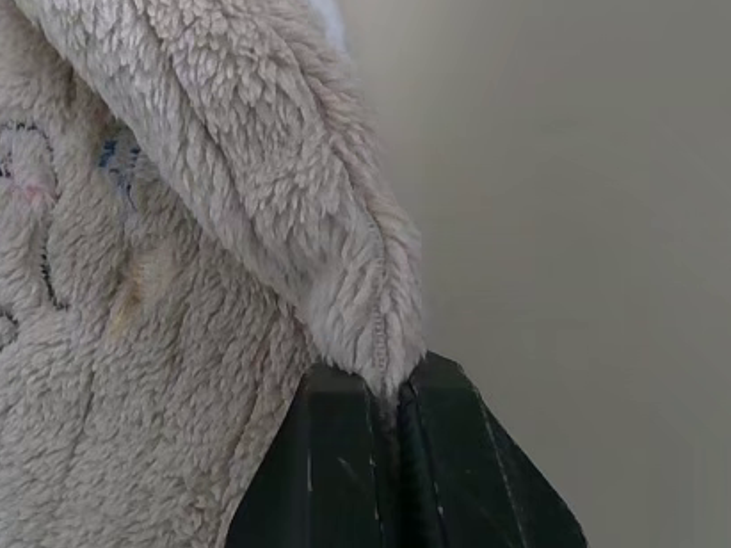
Judging by eye, point (216, 169) is 8.3 centimetres from the camera.
Judging by eye, point (338, 376) is 7.8 centimetres from the camera.
Judging by eye, point (413, 73) is 9.4 centimetres from the camera.
The camera sees point (226, 367) at a depth of 9.1 centimetres.
As the crow flies, point (338, 376) to point (216, 169) is 2.9 centimetres.
Measured from the camera, point (450, 130) is 9.4 centimetres away.
